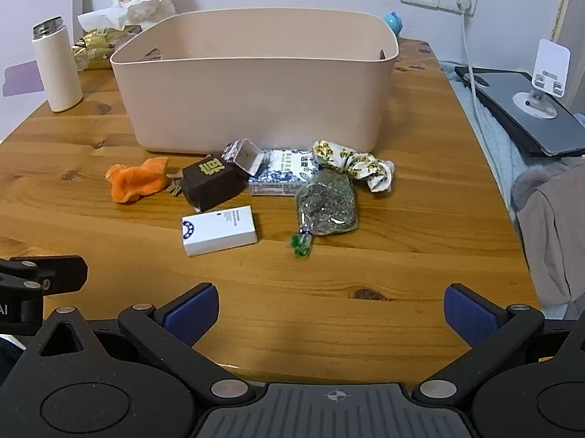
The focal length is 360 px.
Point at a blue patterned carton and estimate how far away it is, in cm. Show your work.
Location: (287, 170)
Endpoints: (259, 172), (316, 172)
Span in the image = 316 − 259 = 57 px
True span ≈ 5.3 cm
Distance = focal length × true span ÷ span in the image = 360 × 5.3 ÷ 57 = 33.5 cm
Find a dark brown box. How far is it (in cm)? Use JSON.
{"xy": [210, 181], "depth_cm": 29.8}
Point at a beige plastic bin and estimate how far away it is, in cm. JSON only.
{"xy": [279, 78], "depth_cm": 29.2}
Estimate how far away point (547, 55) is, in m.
0.543
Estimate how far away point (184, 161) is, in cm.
36.2
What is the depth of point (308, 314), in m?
0.246
